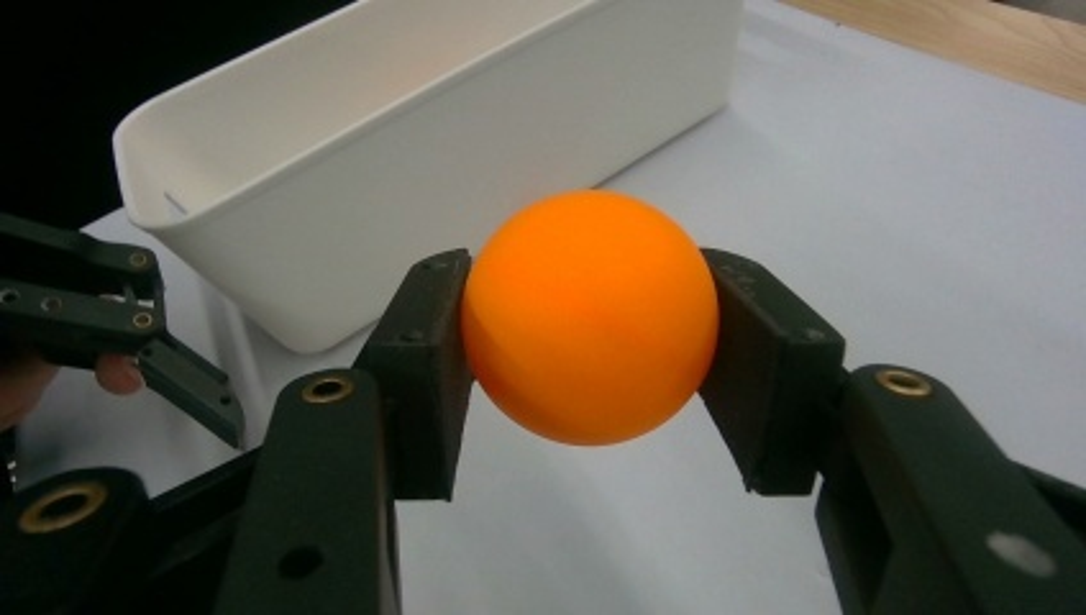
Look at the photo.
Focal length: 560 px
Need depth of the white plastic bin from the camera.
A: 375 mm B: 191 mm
B
